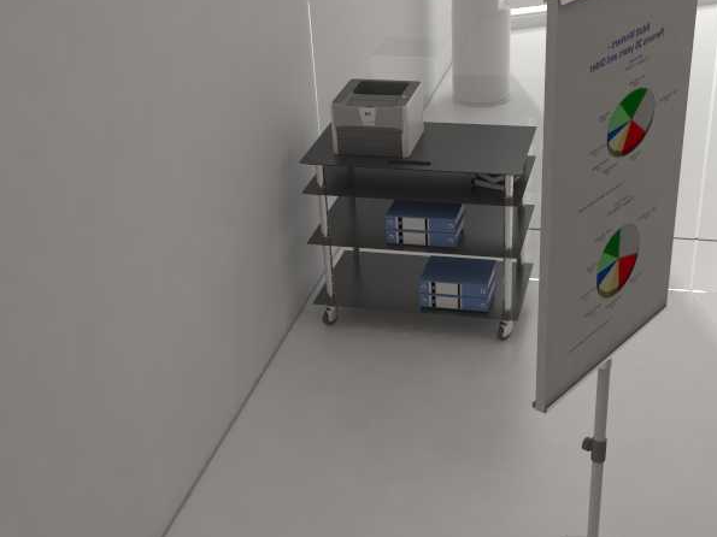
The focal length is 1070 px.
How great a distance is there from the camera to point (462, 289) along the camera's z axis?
16.1 ft

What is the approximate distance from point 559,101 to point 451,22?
271 centimetres

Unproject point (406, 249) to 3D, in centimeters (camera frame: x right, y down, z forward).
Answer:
(22, -8, 484)

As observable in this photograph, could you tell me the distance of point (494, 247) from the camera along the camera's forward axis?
15.8ft

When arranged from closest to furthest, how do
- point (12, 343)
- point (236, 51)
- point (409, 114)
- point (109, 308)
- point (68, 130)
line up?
point (12, 343) < point (68, 130) < point (109, 308) < point (236, 51) < point (409, 114)

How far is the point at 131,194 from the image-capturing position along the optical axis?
139 inches

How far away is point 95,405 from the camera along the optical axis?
339 centimetres

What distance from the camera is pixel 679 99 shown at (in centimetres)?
281

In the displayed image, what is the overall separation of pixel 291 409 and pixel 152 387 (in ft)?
3.07

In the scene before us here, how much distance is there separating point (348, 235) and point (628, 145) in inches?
96.8

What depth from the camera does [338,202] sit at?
210 inches

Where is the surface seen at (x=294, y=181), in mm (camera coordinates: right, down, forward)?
(-301, -412, 5116)

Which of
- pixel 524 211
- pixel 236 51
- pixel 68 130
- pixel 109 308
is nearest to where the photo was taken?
pixel 68 130

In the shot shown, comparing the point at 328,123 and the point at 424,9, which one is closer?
the point at 424,9

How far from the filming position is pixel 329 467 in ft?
13.8

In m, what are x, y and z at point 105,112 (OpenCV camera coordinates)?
(-0.77, -0.48, 3.34)

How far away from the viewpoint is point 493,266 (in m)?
5.02

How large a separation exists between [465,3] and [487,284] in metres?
1.28

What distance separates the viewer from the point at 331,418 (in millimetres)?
4505

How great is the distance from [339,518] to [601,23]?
2228 millimetres

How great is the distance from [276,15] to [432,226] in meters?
1.14

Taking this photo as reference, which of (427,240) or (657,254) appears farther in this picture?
(427,240)

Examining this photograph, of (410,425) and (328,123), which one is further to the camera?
(328,123)
